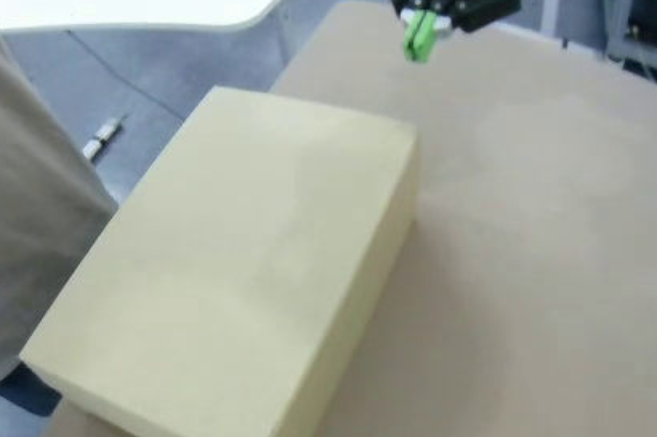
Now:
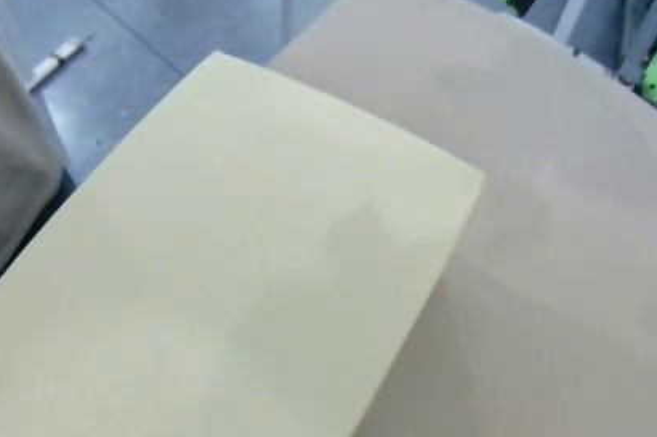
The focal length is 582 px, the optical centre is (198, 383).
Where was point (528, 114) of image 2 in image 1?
[478, 91]
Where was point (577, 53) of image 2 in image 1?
[566, 43]
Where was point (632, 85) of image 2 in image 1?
[622, 61]
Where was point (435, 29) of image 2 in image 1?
[393, 43]
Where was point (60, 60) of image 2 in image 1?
[101, 141]
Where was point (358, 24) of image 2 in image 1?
[331, 53]
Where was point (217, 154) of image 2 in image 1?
[224, 155]
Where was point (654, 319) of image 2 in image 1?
[613, 224]
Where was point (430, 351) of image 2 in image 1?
[418, 278]
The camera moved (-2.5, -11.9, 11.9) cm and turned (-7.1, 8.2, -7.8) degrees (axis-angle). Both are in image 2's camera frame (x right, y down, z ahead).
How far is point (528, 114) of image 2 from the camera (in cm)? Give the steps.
Same point in image 1: (478, 91)
Lens distortion: too large to triangulate
Estimated depth ≈ 49.6 cm
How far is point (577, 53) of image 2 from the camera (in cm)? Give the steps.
Same point in image 1: (566, 43)
Lens distortion: too large to triangulate
Estimated depth ≈ 154.9 cm
